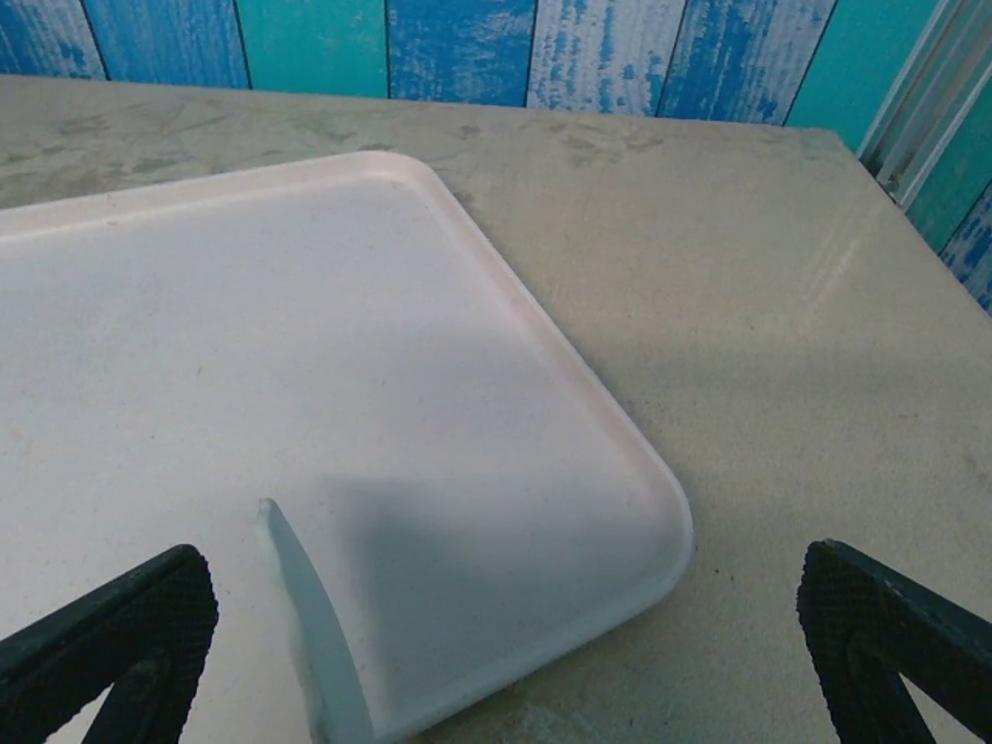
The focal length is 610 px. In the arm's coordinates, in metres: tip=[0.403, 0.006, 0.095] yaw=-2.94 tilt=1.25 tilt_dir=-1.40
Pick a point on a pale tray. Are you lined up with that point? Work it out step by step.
Pale tray: pixel (312, 309)
Spot straight below the gripper: (477, 723)
Gap right in the image: about -0.075 m
Gap up in the image: about 0.154 m
Image right, in the arm's axes = (cos(yaw), sin(yaw)) = (cos(-2.94), sin(-2.94)) = (-0.980, -0.200)
Image up, in the arm's axes = (-sin(yaw), cos(yaw)) = (0.200, -0.980)
Move = gap right * image right + gap up * image up = -0.075 * (-0.980, -0.200) + 0.154 * (0.200, -0.980) = (0.104, -0.136) m
New position = tip + move = (0.403, 0.006) + (0.104, -0.136) = (0.507, -0.130) m
Distance to move = sqrt(0.104^2 + (-0.136)^2) = 0.171 m
Lined up (within 0.02 m)? 0.171 >= 0.02, so no
